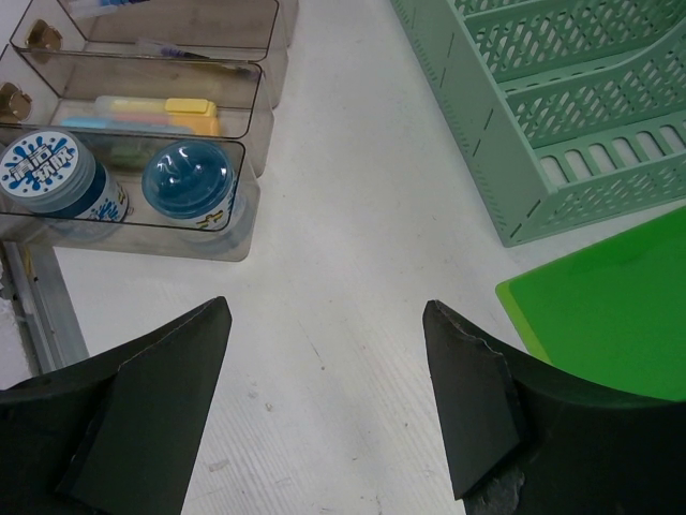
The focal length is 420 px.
- Sorting the image centre and the green folder by x descending, which comes first, the object or the centre?
- the object
- To approach the green folder from its side facing away from the gripper, should you come in from the left or right, in the camera's view?
- right
- Which side of the image is free of the round blue-and-white tin near <50, 174>, left or right?
- right
